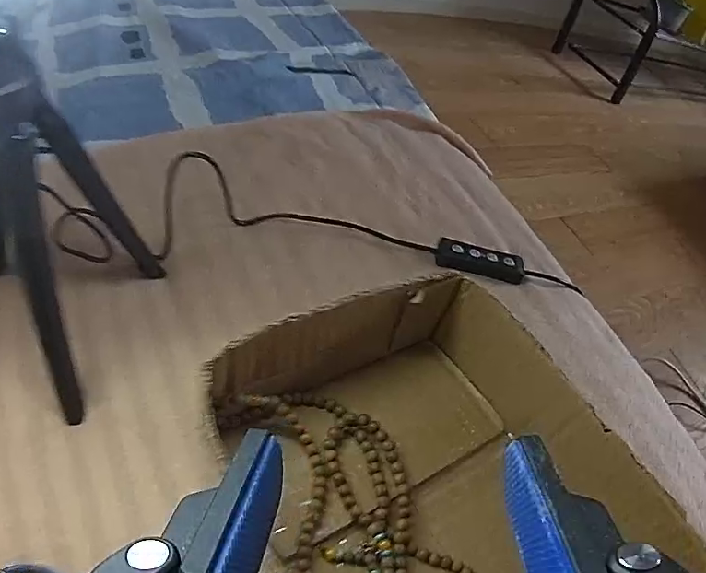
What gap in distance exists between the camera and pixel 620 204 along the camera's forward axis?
1.16m

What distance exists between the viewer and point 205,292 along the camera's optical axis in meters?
0.36

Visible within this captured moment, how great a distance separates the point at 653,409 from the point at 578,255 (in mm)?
675

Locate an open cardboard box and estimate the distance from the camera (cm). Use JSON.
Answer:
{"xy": [570, 385], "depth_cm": 28.1}

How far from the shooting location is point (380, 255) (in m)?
0.41

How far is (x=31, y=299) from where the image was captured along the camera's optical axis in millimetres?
250

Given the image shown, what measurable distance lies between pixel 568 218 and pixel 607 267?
0.14 metres

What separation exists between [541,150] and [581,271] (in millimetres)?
391

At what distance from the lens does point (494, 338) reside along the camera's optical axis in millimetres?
316

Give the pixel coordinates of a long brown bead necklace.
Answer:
(376, 532)

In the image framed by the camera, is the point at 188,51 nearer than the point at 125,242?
No

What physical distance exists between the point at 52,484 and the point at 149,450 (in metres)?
0.06

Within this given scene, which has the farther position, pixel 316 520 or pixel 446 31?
pixel 446 31

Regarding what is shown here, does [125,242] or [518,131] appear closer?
[125,242]

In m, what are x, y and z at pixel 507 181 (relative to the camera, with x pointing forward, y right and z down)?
(1.113, 0.312, -0.215)

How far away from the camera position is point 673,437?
358 mm

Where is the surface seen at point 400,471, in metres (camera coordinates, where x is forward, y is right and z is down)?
(0.283, 0.024, 0.096)

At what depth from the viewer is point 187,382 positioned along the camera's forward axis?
313mm

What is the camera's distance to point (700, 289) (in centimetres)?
101.8
